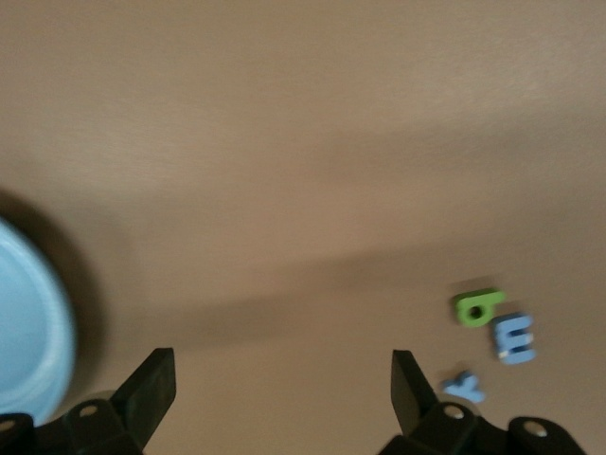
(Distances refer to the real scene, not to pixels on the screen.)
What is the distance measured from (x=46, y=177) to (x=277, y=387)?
0.221m

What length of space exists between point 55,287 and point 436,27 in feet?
0.957

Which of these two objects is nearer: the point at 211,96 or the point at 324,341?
the point at 211,96

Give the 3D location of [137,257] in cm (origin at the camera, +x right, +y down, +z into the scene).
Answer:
(-11.8, 1.8, 25.7)

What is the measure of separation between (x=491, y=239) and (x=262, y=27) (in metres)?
0.208

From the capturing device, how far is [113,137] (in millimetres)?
240

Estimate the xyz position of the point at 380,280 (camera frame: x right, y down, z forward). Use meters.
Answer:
(0.053, 0.035, 0.263)

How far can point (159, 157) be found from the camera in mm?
243

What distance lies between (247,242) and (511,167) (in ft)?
0.613

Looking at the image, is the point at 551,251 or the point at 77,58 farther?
the point at 551,251

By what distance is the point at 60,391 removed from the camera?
0.249 m

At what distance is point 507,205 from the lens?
0.252 meters

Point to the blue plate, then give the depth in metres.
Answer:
(28, 332), 0.262 metres

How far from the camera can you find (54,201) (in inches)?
9.77

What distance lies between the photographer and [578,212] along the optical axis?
253 millimetres

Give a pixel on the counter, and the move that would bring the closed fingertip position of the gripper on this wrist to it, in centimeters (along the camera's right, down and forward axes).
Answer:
(303, 142), offset (0.9, -12.1, 7.7)

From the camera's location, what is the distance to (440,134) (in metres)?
0.241

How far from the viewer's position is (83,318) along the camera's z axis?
0.873 ft
